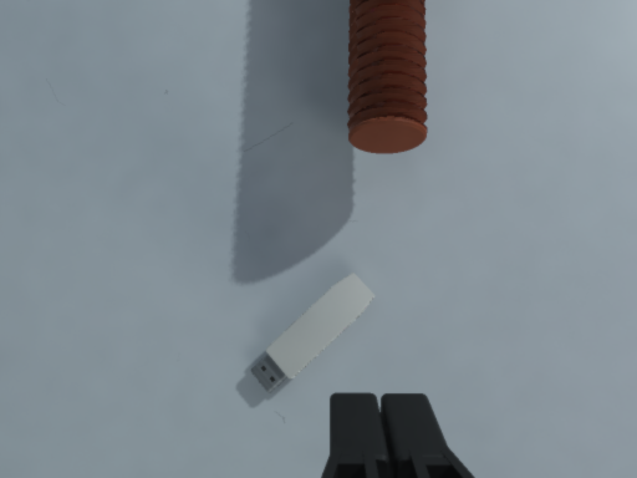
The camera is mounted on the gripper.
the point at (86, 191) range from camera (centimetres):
14.0
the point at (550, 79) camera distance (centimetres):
12.5
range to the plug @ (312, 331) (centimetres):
11.7
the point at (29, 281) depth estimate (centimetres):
13.7
